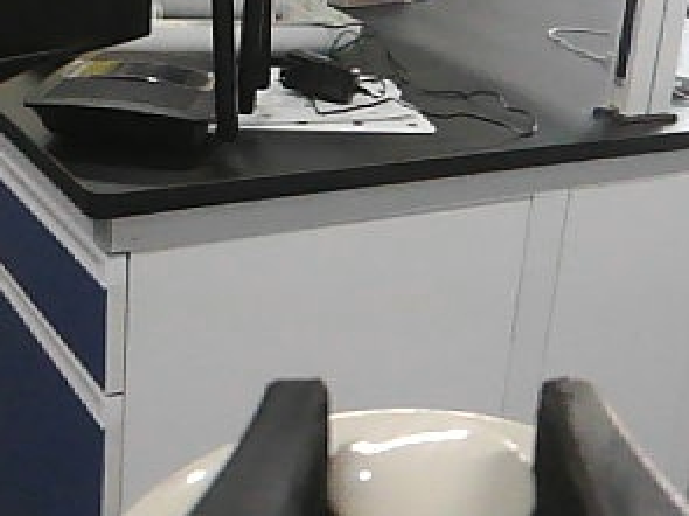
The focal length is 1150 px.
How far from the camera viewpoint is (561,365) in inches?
58.96

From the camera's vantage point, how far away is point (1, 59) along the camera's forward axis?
1.285 feet

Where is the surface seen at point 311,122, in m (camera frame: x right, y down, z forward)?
(-0.038, -0.155, 1.313)

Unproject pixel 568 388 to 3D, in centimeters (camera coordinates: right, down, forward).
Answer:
(2.3, 1.3, 11.8)

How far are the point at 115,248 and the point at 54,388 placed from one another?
283mm

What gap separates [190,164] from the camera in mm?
1150

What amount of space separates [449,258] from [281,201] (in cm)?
24.9

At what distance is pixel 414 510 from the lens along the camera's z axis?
0.359 feet

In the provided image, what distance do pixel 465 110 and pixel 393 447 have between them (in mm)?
1346

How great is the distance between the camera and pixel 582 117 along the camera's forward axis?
4.786 ft

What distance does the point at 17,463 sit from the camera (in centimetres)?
151.7

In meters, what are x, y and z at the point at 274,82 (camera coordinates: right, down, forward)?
(-0.088, -0.220, 1.445)

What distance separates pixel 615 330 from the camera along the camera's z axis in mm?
1519

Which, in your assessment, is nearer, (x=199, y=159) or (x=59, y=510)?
(x=199, y=159)

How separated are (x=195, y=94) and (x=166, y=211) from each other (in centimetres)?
15.0

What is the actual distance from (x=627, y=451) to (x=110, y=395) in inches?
43.15

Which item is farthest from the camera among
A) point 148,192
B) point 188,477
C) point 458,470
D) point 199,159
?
point 199,159

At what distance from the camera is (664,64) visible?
4.765 ft

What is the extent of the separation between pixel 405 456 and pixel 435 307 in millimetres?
1232

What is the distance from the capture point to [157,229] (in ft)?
3.66

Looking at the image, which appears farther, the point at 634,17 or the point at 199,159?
the point at 634,17

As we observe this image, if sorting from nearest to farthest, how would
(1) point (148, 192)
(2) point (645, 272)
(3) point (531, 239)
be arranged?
(1) point (148, 192)
(3) point (531, 239)
(2) point (645, 272)
